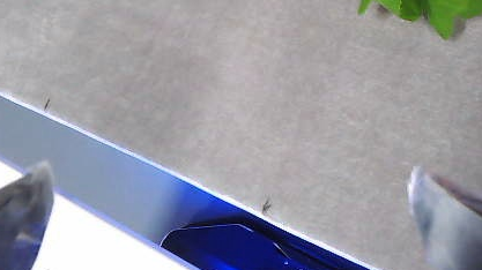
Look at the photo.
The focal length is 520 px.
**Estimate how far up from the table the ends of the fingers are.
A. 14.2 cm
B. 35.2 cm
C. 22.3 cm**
C

